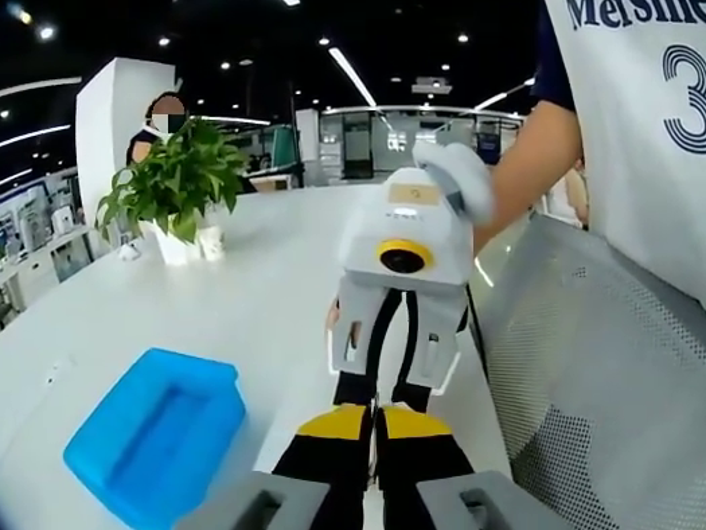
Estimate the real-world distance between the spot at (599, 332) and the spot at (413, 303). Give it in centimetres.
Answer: 16.9
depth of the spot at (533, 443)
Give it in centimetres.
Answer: 16.9
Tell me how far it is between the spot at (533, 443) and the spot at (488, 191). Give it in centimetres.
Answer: 20.9
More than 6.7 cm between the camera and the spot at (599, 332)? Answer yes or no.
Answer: yes
